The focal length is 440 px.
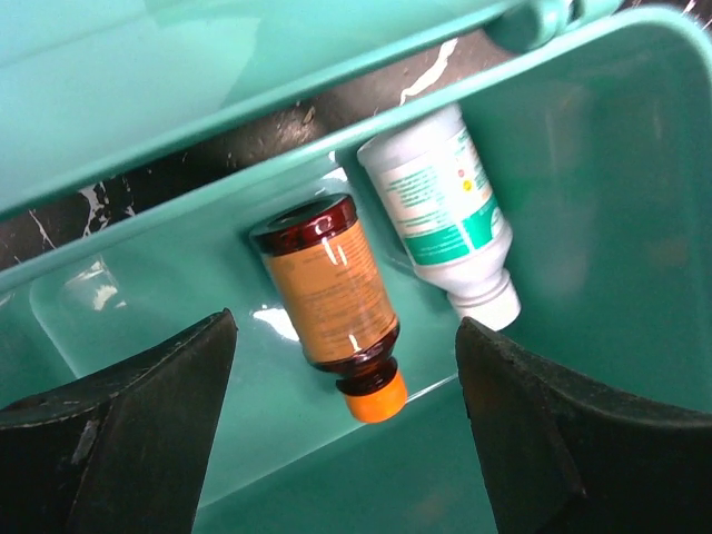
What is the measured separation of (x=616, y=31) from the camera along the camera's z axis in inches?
3.76

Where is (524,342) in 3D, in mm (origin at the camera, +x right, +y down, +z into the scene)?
(95, 39, 234)

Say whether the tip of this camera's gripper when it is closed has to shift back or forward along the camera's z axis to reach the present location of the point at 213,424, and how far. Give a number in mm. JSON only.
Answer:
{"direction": "back", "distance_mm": 21}

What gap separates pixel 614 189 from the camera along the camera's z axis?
13.7 cm

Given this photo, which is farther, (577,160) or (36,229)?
(36,229)

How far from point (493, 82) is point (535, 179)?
10.0 centimetres

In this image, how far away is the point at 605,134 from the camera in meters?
0.128

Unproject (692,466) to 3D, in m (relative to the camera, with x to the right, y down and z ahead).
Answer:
(0.039, 0.022, 0.049)

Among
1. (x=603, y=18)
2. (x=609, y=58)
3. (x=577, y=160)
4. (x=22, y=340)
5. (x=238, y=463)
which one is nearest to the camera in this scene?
(x=603, y=18)

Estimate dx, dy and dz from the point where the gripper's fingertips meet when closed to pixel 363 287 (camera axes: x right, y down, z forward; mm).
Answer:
(8, -12, 23)

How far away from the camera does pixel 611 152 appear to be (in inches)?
5.13

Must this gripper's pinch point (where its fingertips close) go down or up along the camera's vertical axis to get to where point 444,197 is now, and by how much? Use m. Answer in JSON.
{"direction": "up", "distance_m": 0.047}

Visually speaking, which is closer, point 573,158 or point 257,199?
point 573,158

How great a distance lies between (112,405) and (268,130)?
0.141 metres

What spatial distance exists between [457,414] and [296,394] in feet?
0.269

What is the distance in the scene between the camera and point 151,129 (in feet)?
0.268

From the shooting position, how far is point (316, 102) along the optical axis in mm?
191

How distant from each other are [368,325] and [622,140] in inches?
4.12

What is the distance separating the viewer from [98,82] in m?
0.083

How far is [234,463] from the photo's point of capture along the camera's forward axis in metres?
0.220

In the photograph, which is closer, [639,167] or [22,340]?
[639,167]

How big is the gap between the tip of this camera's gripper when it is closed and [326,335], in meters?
0.024

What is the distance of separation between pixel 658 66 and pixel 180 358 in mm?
134

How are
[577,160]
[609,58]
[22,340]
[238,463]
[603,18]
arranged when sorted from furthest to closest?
1. [238,463]
2. [22,340]
3. [577,160]
4. [609,58]
5. [603,18]

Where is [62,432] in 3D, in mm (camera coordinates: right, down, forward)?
(-41, 23, 62)

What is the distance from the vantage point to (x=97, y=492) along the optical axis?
2.78 inches
